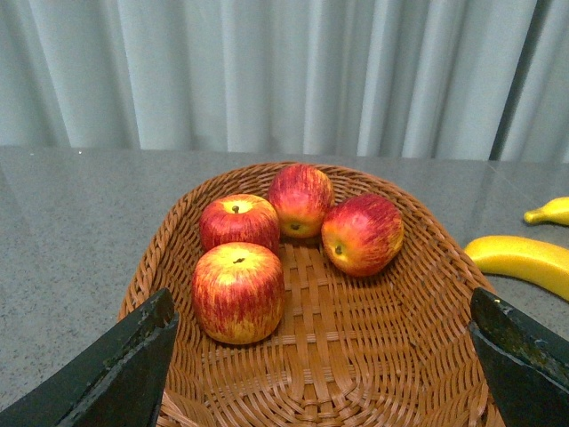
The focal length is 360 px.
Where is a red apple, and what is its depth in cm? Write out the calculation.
Pixel: (300, 190)
Endpoints: (282, 233), (314, 167)
Span in the image = √((314 - 282)² + (233 - 167)²) = 73 px
Real span ≈ 7.4 cm
Distance from the camera = focal length × real span / span in the image = 360 × 7.4 / 73 = 36.5 cm
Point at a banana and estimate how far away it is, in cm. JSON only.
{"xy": [536, 261], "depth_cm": 33.2}
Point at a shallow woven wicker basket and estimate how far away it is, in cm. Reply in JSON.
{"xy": [374, 350], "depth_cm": 25.7}
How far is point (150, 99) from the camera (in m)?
0.61
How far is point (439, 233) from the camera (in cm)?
29.3
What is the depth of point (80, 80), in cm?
60.9
